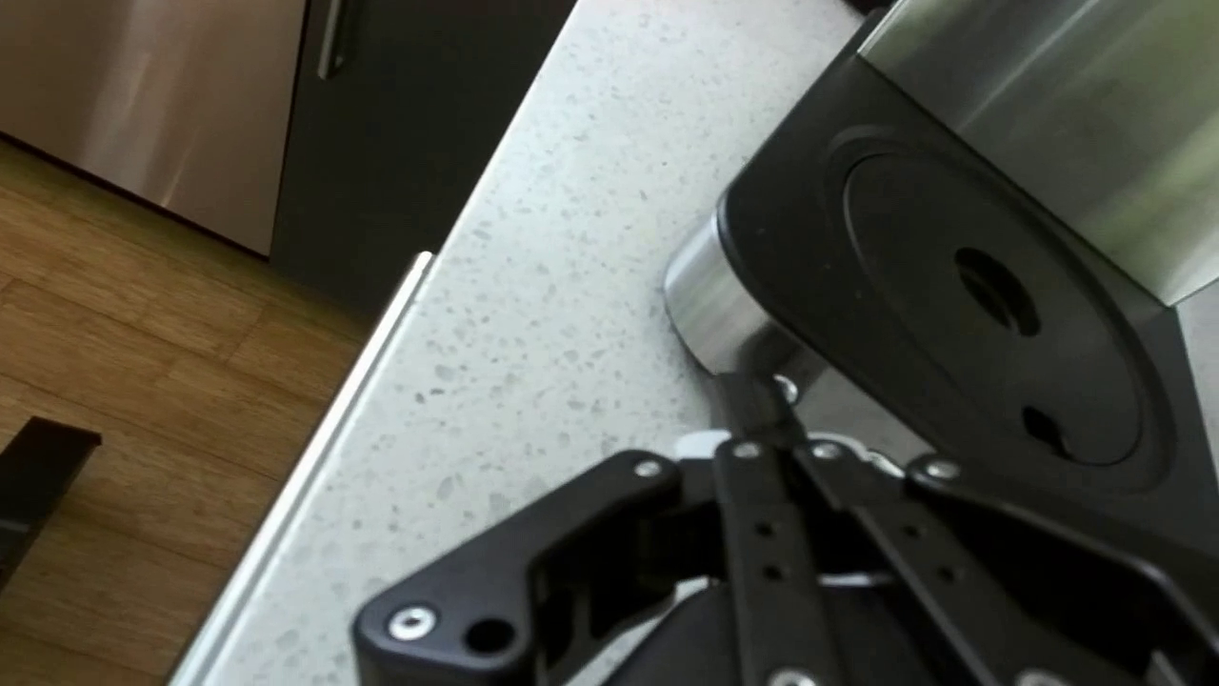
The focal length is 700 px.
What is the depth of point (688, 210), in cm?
22.9
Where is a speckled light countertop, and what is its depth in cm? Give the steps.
Pixel: (534, 313)
Endpoints: (413, 287), (672, 444)
Apparent size = √((672 - 413)² + (444 - 287)²) = 303 px
Real size ≈ 7.2 cm
Distance from the camera = focal length × real size / apparent size = 700 × 7.2 / 303 = 16.6 cm
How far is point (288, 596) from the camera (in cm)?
11.5
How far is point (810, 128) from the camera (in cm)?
22.4
